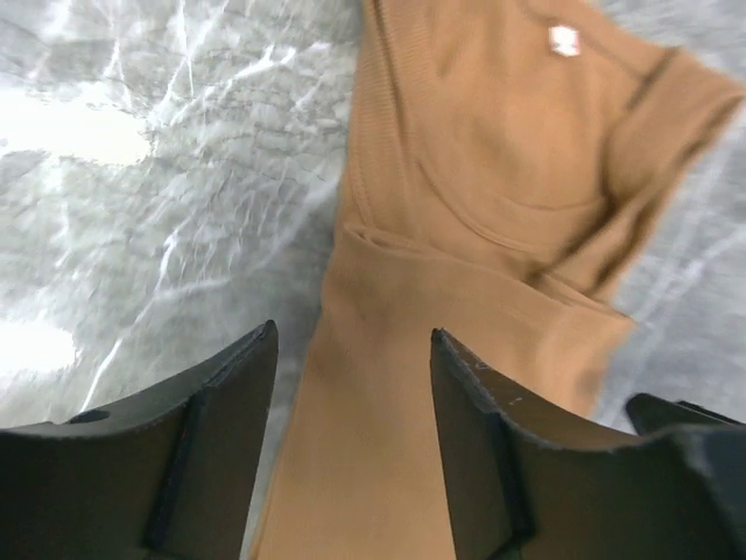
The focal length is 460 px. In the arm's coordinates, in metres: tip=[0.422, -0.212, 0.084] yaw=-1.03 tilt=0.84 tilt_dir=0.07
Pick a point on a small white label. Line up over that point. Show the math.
Small white label: at (563, 37)
Where the gripper would land: (294, 302)
Gap right in the picture ~ 0.144 m
Gap up in the picture ~ 0.133 m
Picture right, in the arm's axes = (cos(yaw), sin(yaw)) = (cos(-1.03), sin(-1.03)) = (0.515, -0.857)
Picture up, in the arm's axes = (-sin(yaw), cos(yaw)) = (0.857, 0.515)
Move = gap right * picture right + gap up * picture up = 0.144 * (0.515, -0.857) + 0.133 * (0.857, 0.515) = (0.188, -0.055) m
New position = tip + move = (0.422, -0.212) + (0.188, -0.055) = (0.610, -0.267) m
Length of the move = sqrt(0.188**2 + (-0.055)**2) = 0.196 m
Already lined up (within 0.02 m)? 0.196 >= 0.02, so no
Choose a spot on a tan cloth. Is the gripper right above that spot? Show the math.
Tan cloth: at (514, 169)
Where the gripper would land: (294, 302)
Gap right in the picture ~ 0.117 m
Gap up in the picture ~ 0.064 m
Picture right, in the arm's axes = (cos(yaw), sin(yaw)) = (cos(-1.03), sin(-1.03)) = (0.515, -0.857)
Picture up, in the arm's axes = (-sin(yaw), cos(yaw)) = (0.857, 0.515)
Move = gap right * picture right + gap up * picture up = 0.117 * (0.515, -0.857) + 0.064 * (0.857, 0.515) = (0.115, -0.067) m
New position = tip + move = (0.422, -0.212) + (0.115, -0.067) = (0.537, -0.279) m
Length of the move = sqrt(0.115**2 + (-0.067)**2) = 0.133 m
Lined up (within 0.02 m)? 0.133 >= 0.02, so no
